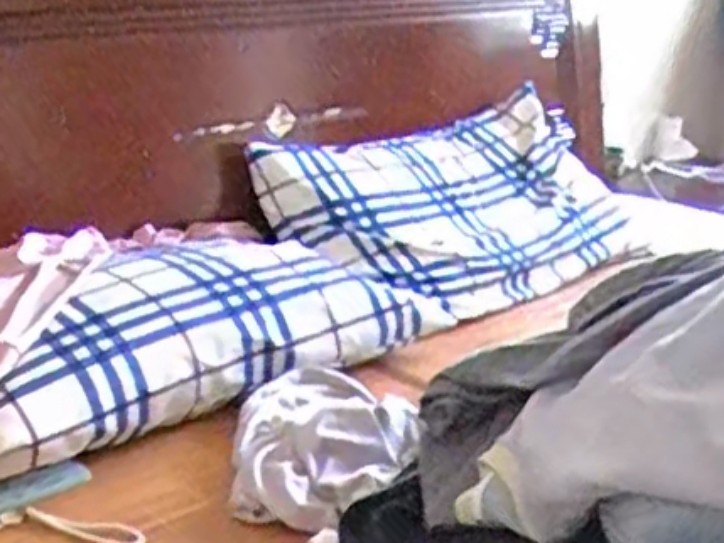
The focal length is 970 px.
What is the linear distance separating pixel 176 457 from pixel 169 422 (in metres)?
0.047

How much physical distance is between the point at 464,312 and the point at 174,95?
51.4 centimetres

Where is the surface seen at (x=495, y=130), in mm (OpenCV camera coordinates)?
(230, -244, 1691)

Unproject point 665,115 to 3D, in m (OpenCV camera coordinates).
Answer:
(0.722, -0.371, 2.340)

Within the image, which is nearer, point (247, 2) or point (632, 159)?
point (247, 2)

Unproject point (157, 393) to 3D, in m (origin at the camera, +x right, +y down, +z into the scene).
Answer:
(-0.211, 0.127, 1.003)

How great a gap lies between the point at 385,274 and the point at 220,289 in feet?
1.018

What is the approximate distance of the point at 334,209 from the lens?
142.3cm

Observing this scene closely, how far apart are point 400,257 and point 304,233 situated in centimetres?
14.1

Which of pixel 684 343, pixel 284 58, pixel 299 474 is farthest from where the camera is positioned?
pixel 284 58

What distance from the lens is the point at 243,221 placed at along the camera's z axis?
145.2 centimetres

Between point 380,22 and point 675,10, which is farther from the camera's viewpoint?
point 675,10

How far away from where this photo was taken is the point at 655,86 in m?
2.318

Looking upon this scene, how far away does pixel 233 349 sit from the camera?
3.539 feet

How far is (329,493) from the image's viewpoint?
90.2 centimetres

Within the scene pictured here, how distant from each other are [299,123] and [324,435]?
714 millimetres

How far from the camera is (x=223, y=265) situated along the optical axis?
1168mm

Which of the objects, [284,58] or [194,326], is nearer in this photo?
[194,326]

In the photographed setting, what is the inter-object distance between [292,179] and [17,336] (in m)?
0.572

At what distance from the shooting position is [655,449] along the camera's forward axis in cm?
55.5

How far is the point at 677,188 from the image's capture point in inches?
86.65

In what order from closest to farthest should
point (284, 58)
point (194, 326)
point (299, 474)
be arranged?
1. point (299, 474)
2. point (194, 326)
3. point (284, 58)

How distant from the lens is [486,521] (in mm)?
713
